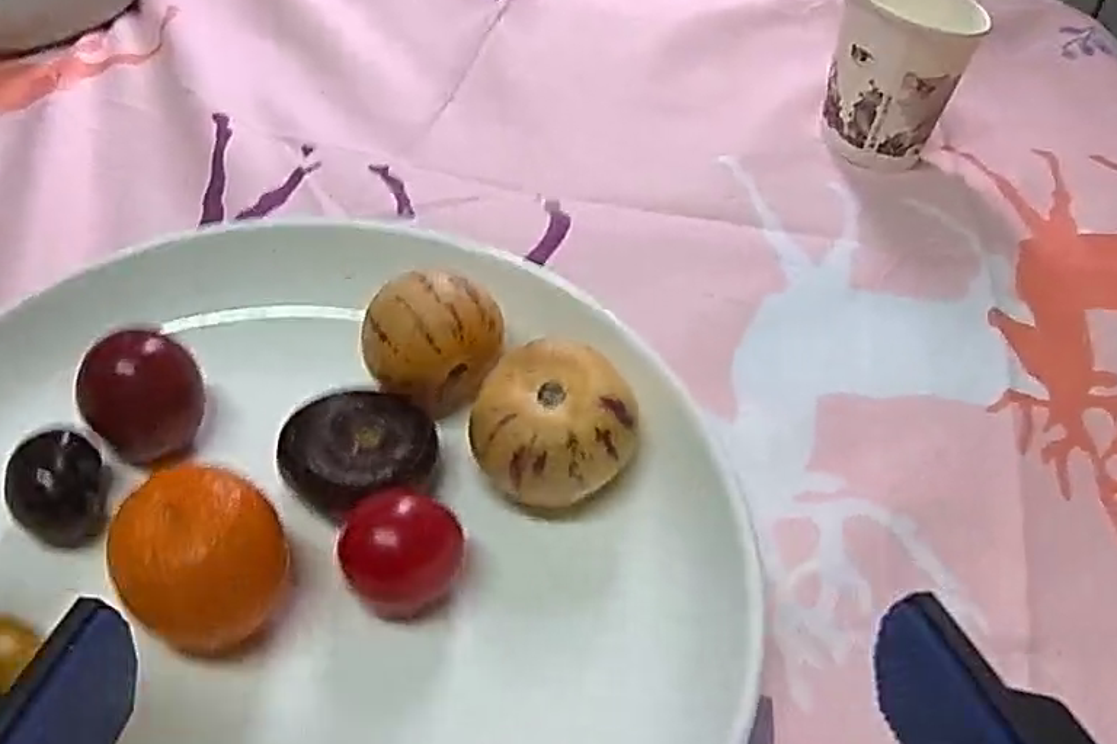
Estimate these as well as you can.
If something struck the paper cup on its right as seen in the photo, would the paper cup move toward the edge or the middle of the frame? the middle
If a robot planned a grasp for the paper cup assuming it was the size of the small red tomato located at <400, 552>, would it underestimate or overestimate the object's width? underestimate
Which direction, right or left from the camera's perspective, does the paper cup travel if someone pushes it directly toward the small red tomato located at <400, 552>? left
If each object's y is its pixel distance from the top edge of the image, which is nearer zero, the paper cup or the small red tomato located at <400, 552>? the paper cup
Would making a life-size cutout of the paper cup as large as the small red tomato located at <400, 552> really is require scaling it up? no
